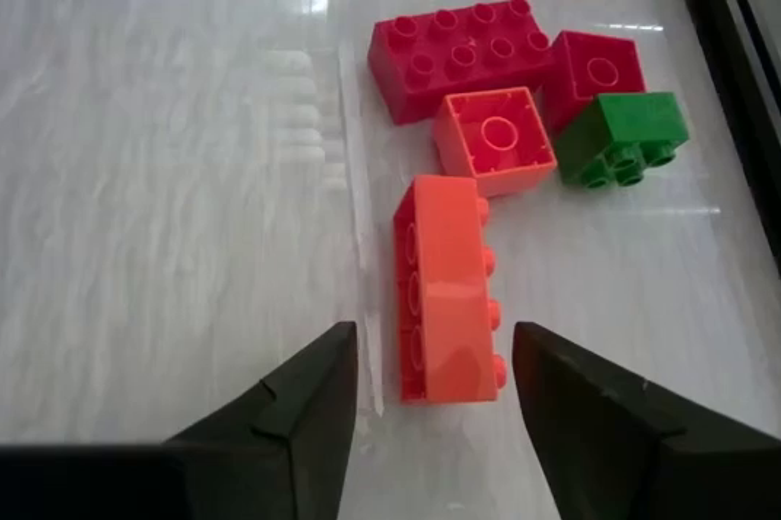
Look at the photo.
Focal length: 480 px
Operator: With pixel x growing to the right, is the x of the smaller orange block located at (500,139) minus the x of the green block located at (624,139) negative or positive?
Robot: negative
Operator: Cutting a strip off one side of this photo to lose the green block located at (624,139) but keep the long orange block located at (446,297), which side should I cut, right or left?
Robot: right
